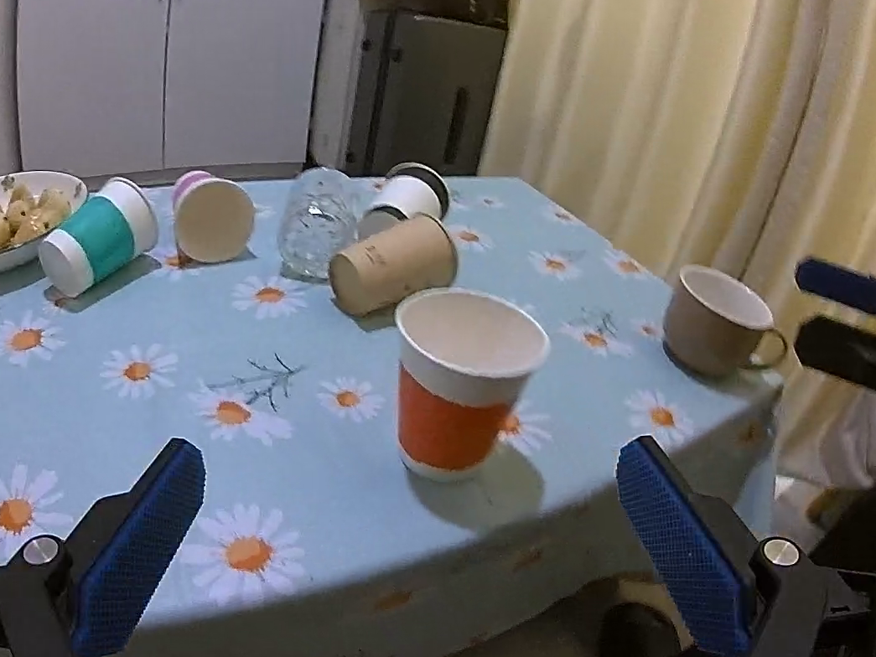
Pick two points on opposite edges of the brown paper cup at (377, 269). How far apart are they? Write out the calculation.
Actual size ≈ 10.3 cm
Opposite edges: (332, 286), (453, 243)
Size in pixels = sqrt((453 - 332)^2 + (286 - 243)^2) = 128 px
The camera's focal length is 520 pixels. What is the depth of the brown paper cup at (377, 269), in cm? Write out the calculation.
Distance = focal length * actual size / size in pixels = 520 * 10.3 / 128 = 41.8 cm
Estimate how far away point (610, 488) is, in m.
0.306
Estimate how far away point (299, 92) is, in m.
1.636
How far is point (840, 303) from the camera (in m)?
0.200
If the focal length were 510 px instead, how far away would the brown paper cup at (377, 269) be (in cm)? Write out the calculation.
Distance = focal length * actual size / size in pixels = 510 * 10.3 / 128 = 41.0 cm
